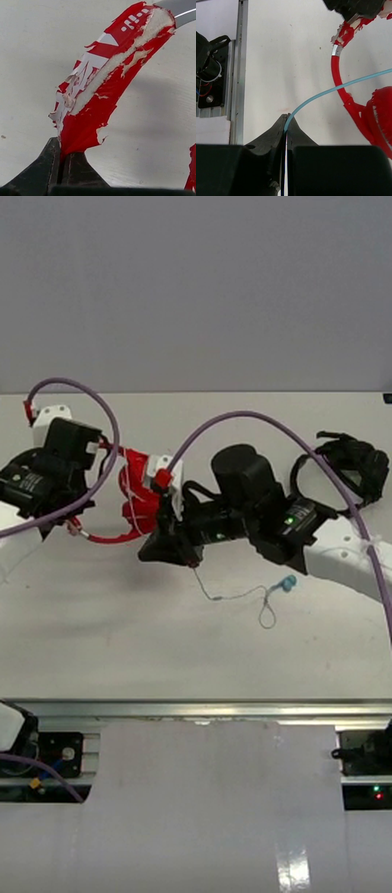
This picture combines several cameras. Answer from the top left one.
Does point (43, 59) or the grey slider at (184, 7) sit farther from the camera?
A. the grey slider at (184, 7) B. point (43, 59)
B
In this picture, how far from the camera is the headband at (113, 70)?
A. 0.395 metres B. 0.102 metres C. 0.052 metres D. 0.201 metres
B
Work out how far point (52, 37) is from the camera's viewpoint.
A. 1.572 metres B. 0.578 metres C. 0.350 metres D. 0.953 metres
C
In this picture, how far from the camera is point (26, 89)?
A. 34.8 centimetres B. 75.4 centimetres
A
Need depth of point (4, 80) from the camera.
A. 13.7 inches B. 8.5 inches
A
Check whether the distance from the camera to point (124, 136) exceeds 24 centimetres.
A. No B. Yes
B
